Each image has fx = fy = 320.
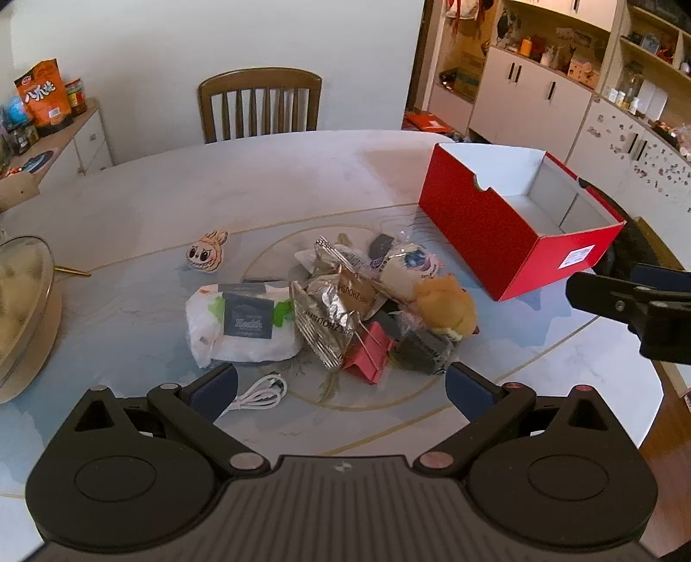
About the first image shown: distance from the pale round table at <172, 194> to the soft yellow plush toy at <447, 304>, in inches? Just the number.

17.1

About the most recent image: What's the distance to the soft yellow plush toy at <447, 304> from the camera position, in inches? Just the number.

10.9

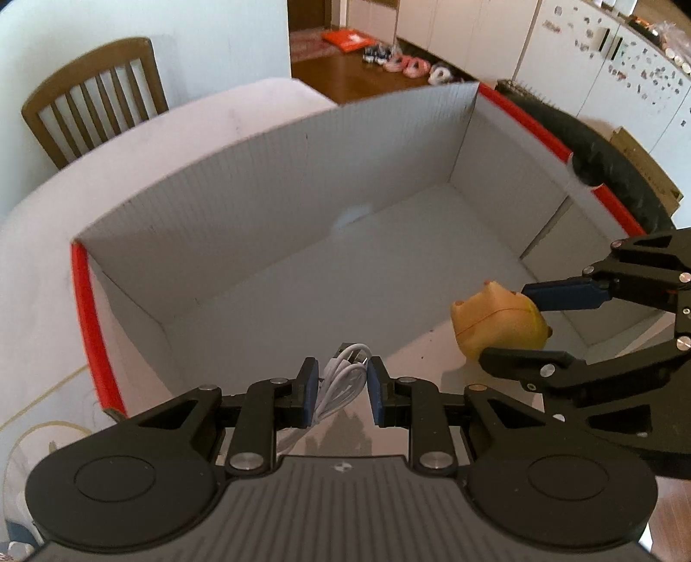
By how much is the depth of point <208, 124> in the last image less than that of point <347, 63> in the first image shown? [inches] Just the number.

29.4

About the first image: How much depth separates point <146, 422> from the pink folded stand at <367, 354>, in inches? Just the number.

8.0

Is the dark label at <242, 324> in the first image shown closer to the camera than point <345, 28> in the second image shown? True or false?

true

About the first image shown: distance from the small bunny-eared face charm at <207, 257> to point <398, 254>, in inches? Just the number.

8.2

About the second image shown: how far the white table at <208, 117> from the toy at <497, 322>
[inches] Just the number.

14.4

